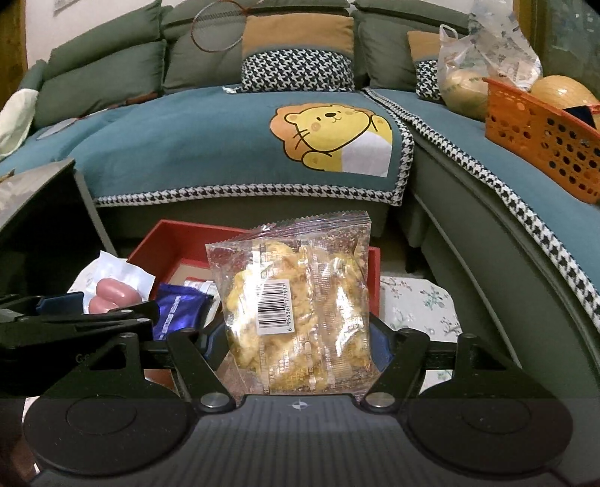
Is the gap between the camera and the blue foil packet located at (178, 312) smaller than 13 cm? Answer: No
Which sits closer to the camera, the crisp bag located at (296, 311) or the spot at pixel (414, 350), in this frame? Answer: The spot at pixel (414, 350)
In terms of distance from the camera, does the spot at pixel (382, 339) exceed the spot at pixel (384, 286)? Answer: No
